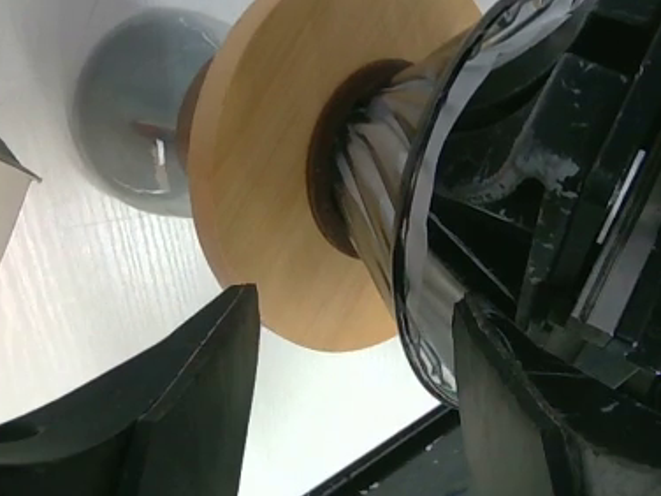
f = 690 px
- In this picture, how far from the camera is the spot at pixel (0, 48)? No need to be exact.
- 26 centimeters
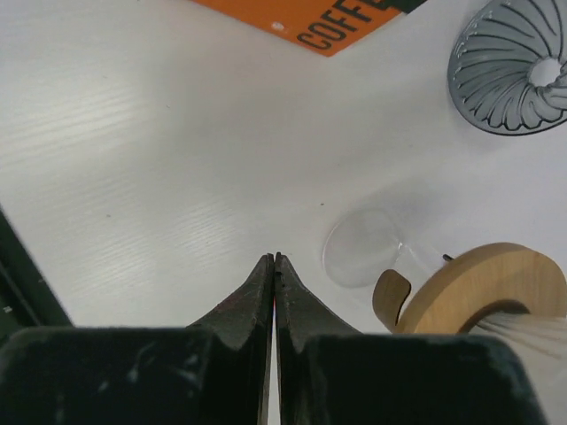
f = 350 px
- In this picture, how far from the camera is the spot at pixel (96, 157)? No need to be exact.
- 23 centimeters
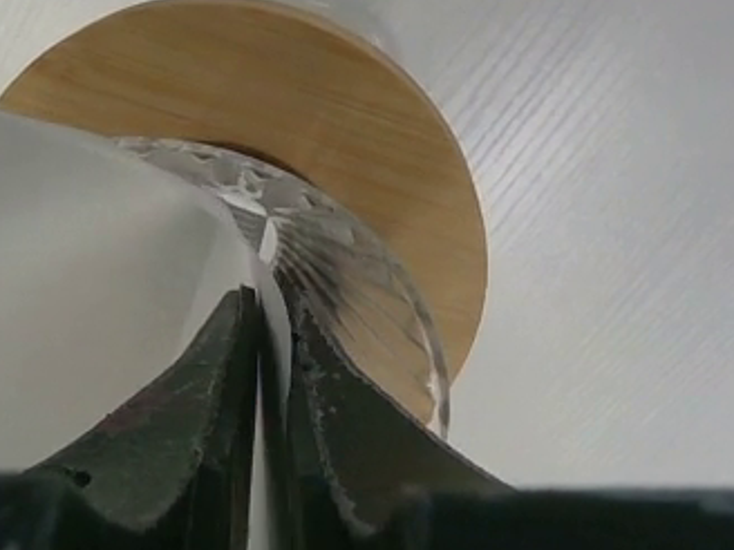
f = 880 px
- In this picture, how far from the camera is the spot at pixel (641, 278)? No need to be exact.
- 35 centimeters
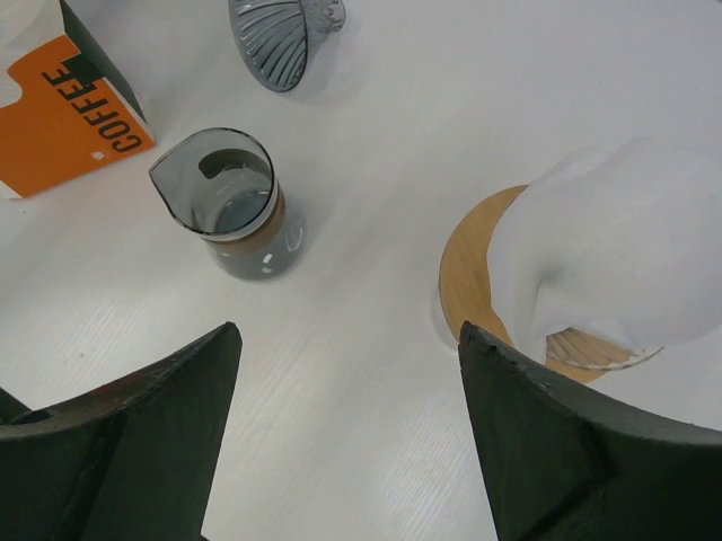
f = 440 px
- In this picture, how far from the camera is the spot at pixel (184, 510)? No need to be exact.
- 10 centimeters
